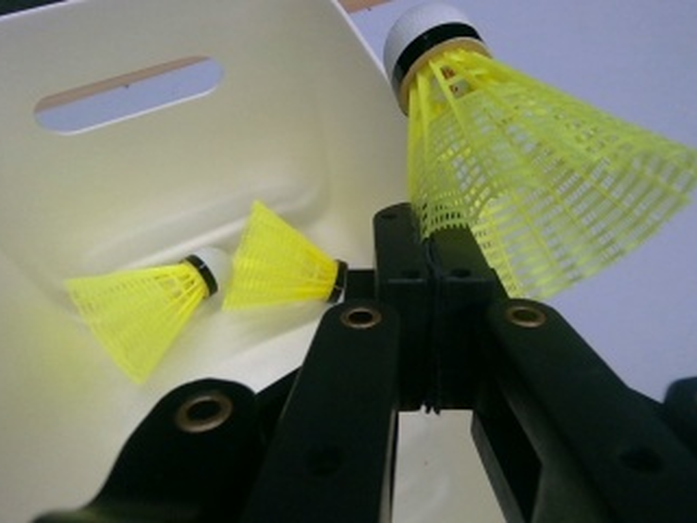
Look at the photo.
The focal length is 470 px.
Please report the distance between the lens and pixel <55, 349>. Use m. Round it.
0.27 m.
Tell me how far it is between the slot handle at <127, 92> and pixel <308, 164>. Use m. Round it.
0.15 m.
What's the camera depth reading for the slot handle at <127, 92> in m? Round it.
0.35 m.
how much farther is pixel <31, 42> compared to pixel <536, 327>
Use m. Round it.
0.11 m.
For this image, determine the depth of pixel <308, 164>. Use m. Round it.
0.30 m.
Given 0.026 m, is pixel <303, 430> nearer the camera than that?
Nope.
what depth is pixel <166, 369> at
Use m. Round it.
0.28 m.
